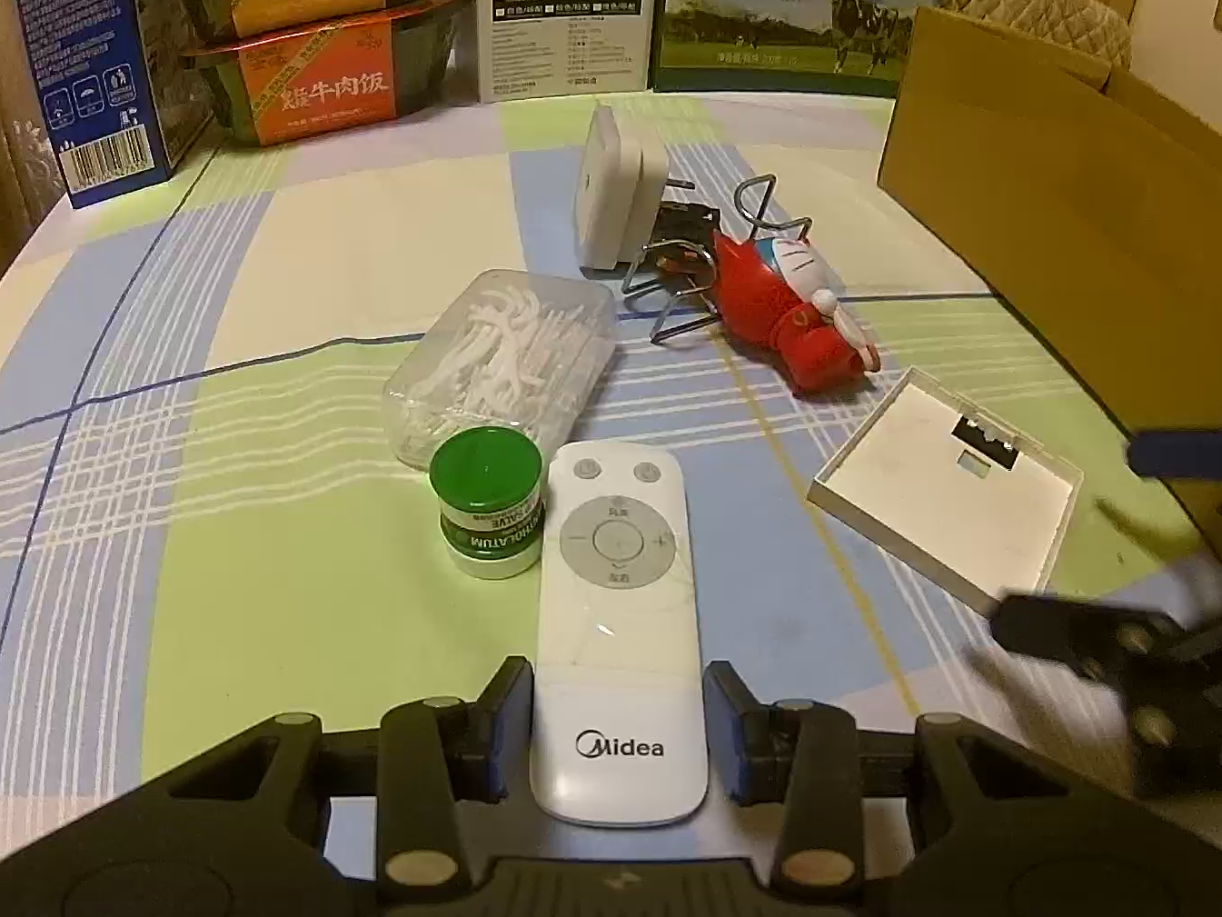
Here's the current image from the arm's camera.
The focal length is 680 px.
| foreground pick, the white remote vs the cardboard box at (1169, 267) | The white remote. |
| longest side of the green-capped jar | 4 centimeters. |
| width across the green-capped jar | 3 centimeters. |
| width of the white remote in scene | 4 centimeters. |
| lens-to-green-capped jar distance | 18 centimeters. |
